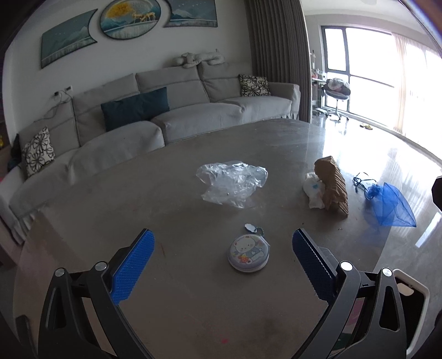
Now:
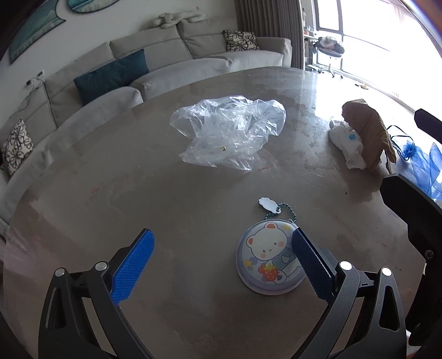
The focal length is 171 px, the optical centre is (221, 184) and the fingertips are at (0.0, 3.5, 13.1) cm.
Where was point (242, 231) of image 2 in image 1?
[232, 240]
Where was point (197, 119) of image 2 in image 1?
[213, 175]
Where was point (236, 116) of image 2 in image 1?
[236, 175]
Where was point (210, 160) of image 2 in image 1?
[219, 200]
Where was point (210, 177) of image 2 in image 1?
[218, 211]
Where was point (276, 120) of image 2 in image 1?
[260, 178]
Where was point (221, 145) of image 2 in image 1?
[226, 192]
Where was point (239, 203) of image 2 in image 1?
[233, 225]
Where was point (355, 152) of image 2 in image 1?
[314, 197]
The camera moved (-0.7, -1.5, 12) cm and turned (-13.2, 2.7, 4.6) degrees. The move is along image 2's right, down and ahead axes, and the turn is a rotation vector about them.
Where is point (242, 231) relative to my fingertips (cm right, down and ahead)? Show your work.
In image 1: (232, 240)
Lens distortion: small
Corrected for the turn = (232, 240) rotated by (13.2, -2.7, -4.6) degrees = (226, 198)
Shift in y = 198 - 231 = -33 px
Pixels from centre = 198 - 184 = 14 px
Depth = (focal length * move down - pixels from centre * move ahead) / shift = (171 * (-1.5) - 14 * 12) / (-33) = (-256.5 - 168) / (-33) = -424.5 / (-33) = 12.9 cm
Right of the camera = (x - centre x) * depth / focal length = (242 - 221) * 12.9 / 171 = 1.6 cm
Down from the camera = (y - centre y) * depth / focal length = (231 - 184) * 12.9 / 171 = 3.5 cm
From the fingertips = (right, down, depth) - fingertips = (1.6, 3.5, 12.9) - (0.0, 3.5, 13.1) = (1.6, 0.0, -0.2) cm
If I closed now, would that point be between the fingertips? yes
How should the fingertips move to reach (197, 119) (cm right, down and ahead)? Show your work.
In image 1: (213, 175)
Lens distortion: too large to triangulate
Estimated depth: about 15.2 cm
Right of the camera: about -2.3 cm
Down from the camera: about -6.1 cm
From the fingertips = (right, down, depth) - fingertips = (-2.3, -6.1, 15.2) - (0.0, 3.5, 13.1) = (-2.3, -9.6, 2.1) cm
If I closed now, would that point be between the fingertips? no
